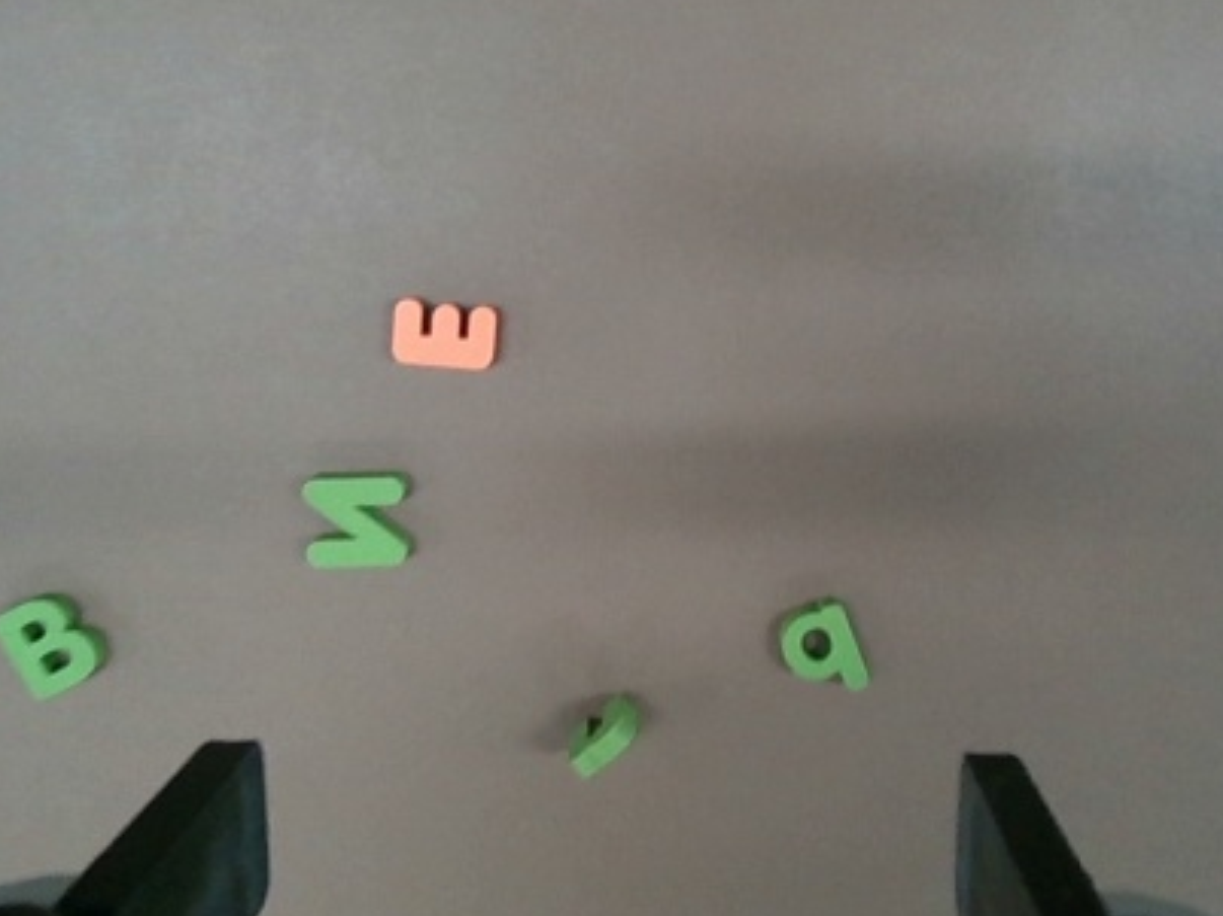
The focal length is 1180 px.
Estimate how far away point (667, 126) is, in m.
0.37
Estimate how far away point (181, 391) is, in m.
0.37
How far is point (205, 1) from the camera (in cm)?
35.6
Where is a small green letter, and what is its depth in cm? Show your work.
Location: (47, 637)
Edges: (25, 602), (79, 683)
Span in the image = sqrt((79 - 25)^2 + (683 - 602)^2) = 97 px
Physical span: about 3.1 cm
Depth = focal length * physical span / span in the image = 1180 * 3.1 / 97 = 37.7 cm
